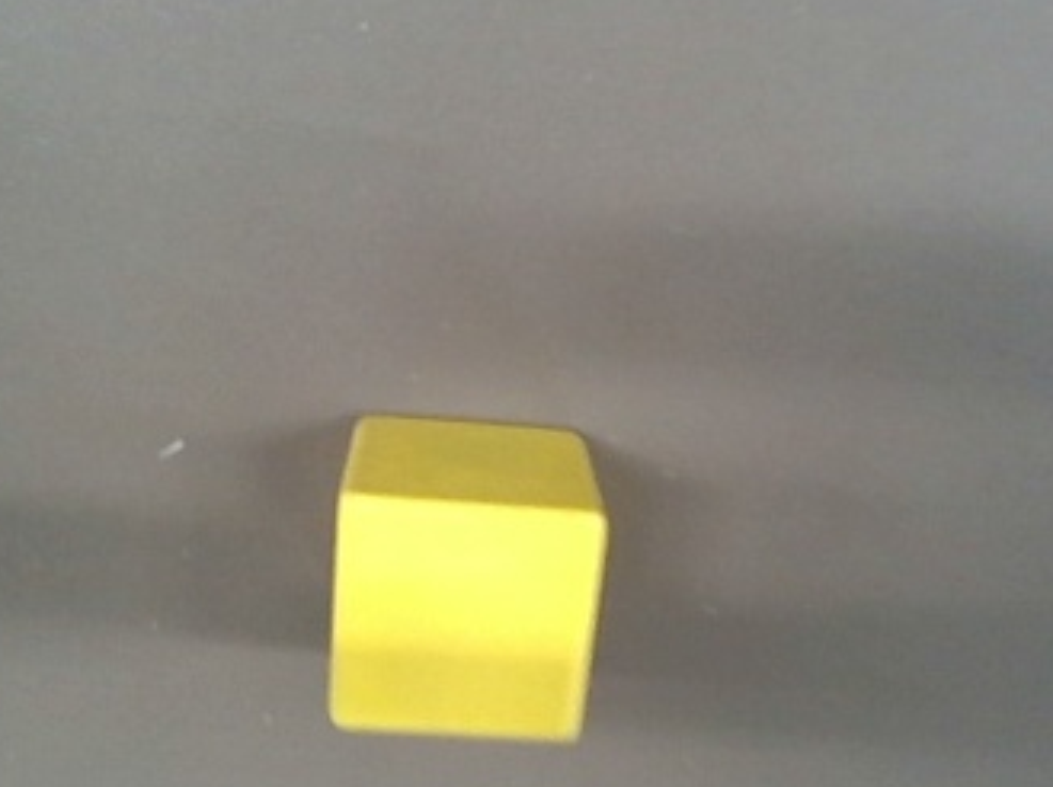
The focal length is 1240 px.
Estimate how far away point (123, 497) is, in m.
0.276
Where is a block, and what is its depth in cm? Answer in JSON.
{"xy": [468, 577], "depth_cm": 22.9}
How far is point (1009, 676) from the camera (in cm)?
29.5
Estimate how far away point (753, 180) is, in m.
0.256
